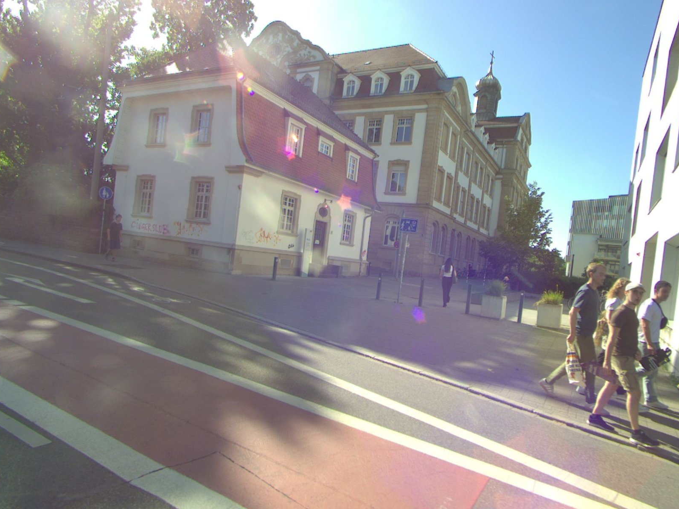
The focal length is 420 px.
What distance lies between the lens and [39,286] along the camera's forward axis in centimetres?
1027

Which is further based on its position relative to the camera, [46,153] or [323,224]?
[46,153]

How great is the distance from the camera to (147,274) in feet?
51.1

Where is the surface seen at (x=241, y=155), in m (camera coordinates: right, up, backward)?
(-3.83, 3.75, -16.84)

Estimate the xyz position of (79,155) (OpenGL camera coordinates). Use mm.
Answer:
(-16683, 6118, -28102)

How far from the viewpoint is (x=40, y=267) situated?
14.7 meters

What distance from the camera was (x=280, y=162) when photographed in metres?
19.0

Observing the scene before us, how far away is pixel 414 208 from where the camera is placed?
35948 millimetres

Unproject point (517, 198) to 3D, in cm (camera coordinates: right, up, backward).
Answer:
(2731, 828, -6282)

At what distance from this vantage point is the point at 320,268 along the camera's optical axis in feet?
70.2

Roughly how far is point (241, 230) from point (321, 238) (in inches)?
244

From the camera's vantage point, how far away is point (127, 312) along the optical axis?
331 inches

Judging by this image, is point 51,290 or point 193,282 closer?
point 51,290

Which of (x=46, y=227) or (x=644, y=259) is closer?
(x=644, y=259)

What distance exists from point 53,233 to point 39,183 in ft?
9.14

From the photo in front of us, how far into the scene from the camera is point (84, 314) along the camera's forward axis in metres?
7.73

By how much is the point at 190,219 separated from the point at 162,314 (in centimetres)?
1100

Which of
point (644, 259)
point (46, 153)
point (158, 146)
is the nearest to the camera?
point (644, 259)

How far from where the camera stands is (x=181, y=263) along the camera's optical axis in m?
18.9

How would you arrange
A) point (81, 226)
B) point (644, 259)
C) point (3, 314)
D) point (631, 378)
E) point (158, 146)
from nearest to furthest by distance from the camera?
point (631, 378), point (3, 314), point (644, 259), point (158, 146), point (81, 226)

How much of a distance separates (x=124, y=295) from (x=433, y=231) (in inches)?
1222

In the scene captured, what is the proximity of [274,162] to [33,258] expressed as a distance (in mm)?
10498

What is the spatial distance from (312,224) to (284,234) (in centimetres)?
232
